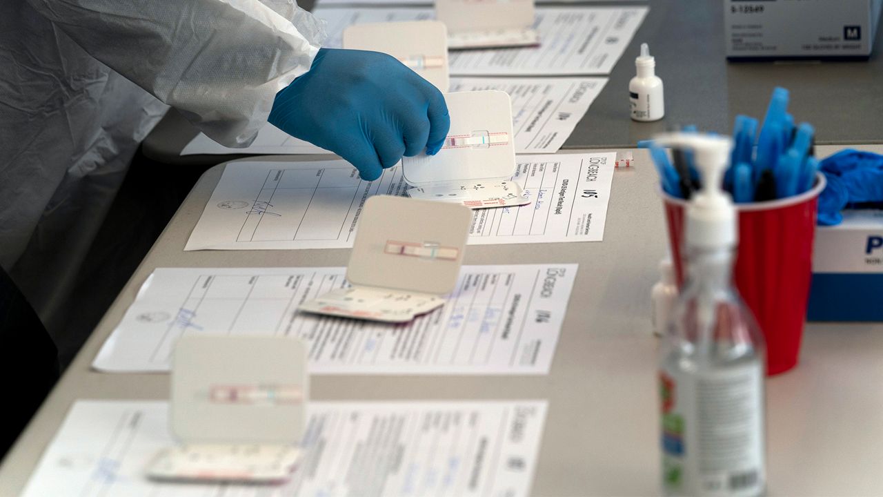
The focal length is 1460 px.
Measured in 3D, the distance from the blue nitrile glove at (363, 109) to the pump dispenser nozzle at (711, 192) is 438 millimeters.
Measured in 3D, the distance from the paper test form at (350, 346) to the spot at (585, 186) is 279 millimeters.
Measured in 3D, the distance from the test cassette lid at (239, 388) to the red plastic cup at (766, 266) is 288 millimeters.
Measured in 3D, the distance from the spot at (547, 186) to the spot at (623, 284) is 180 millimeters.
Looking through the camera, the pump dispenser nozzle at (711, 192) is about 673 millimeters away.
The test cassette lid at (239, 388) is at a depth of 774 millimeters.
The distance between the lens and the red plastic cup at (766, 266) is 777 millimeters.
